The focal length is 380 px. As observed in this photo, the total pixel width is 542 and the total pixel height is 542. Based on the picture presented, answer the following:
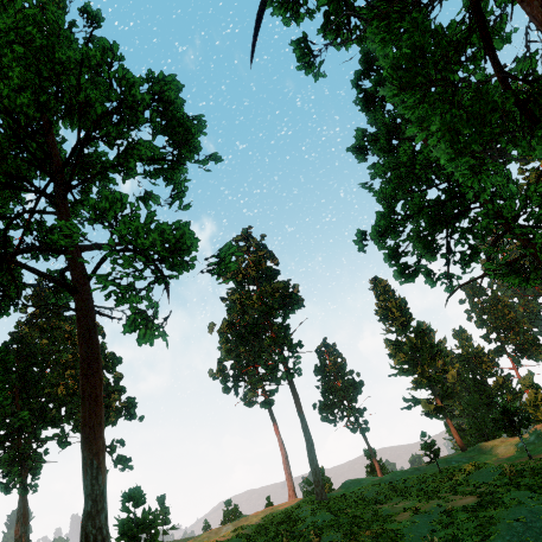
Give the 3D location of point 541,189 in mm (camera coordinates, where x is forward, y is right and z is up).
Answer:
(11467, 8063, 2371)

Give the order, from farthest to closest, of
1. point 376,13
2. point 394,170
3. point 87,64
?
1. point 394,170
2. point 87,64
3. point 376,13

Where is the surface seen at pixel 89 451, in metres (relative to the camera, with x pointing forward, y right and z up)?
(7.73, -3.83, -3.84)

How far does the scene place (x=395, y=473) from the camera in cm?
3429

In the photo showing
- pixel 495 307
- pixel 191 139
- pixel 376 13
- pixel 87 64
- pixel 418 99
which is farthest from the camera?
pixel 495 307

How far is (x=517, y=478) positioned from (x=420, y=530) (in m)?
7.50

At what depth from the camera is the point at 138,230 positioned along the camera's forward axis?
7160 millimetres

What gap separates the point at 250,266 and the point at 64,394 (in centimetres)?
2252

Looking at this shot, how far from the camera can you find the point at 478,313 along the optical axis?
61.6 m

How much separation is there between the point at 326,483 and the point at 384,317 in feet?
75.7

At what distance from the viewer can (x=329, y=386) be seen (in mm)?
54583

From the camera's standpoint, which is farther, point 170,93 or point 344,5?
point 170,93

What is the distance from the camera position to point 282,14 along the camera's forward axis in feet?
27.1

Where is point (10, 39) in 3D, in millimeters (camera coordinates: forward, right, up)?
(7726, -4877, 4262)

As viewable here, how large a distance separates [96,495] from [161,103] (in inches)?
370

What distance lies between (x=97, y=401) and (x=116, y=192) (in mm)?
4787

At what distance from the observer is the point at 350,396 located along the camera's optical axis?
53.1 meters

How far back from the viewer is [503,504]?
17946 millimetres

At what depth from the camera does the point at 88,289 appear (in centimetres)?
960

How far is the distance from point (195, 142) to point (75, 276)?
17.7 ft

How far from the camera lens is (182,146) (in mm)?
11233

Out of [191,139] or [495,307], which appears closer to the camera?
[191,139]

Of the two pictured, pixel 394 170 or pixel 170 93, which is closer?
pixel 170 93
